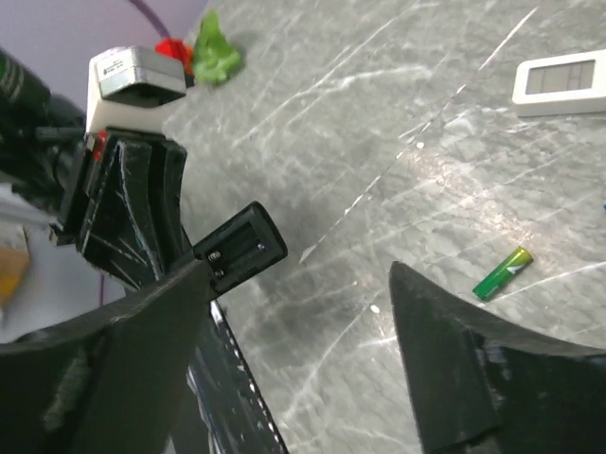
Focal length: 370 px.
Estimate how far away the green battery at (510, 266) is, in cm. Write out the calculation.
Physical size ≈ 4.3 cm
Endpoints: (478, 296), (528, 251)
Size in the image = √((528 − 478)² + (296 − 251)²) = 67 px
Depth = focal length × physical size / size in the image = 370 × 4.3 / 67 = 23.7 cm
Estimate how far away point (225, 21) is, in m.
0.57
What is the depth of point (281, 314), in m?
0.35
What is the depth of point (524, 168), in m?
0.26
